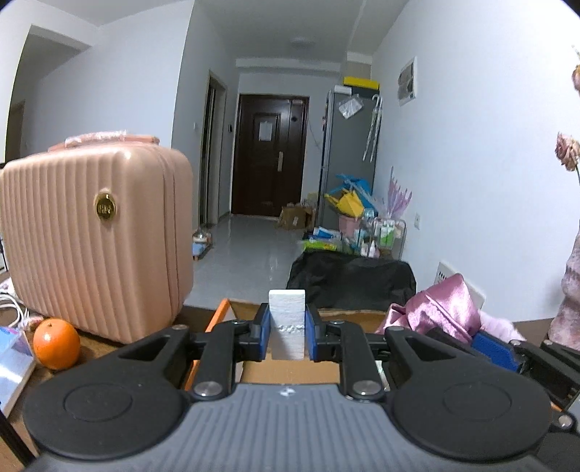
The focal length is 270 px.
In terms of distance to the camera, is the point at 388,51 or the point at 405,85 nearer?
the point at 405,85

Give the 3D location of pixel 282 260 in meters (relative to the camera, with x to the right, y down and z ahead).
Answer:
(-0.059, 0.177, 2.756)

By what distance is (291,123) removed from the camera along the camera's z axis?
4154mm

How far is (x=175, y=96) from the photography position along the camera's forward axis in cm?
209.6

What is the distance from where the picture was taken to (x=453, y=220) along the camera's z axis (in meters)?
1.147

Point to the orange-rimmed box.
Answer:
(214,320)

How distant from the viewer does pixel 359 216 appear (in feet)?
7.175

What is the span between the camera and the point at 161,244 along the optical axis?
0.265 meters

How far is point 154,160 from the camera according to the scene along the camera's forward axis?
0.236 m

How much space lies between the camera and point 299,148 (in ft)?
14.008

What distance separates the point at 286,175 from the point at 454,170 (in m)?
3.475

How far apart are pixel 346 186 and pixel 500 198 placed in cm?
179.0

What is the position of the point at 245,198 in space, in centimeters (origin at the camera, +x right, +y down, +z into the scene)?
(-73.6, -76.0, 455.8)

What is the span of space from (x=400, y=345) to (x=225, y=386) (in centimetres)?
5.6

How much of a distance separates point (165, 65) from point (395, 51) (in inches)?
85.41

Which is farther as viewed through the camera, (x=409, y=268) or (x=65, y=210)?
(x=409, y=268)

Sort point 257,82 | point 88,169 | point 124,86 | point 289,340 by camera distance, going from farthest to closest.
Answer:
point 257,82
point 124,86
point 88,169
point 289,340

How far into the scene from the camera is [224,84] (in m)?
3.272
